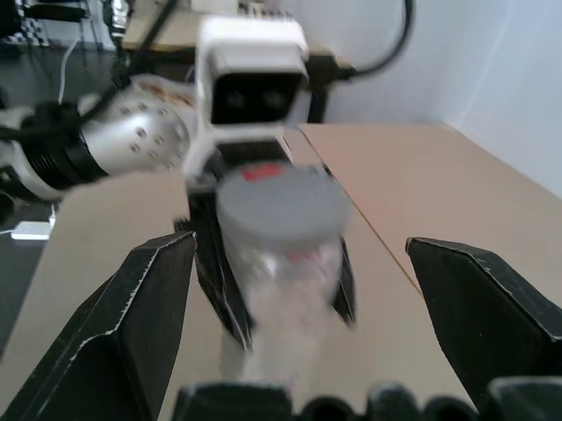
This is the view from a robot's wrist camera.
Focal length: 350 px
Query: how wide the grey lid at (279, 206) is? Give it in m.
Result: 0.049 m.
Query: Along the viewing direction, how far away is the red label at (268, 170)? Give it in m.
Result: 0.146 m.
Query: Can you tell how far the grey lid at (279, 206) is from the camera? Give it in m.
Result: 0.127 m.
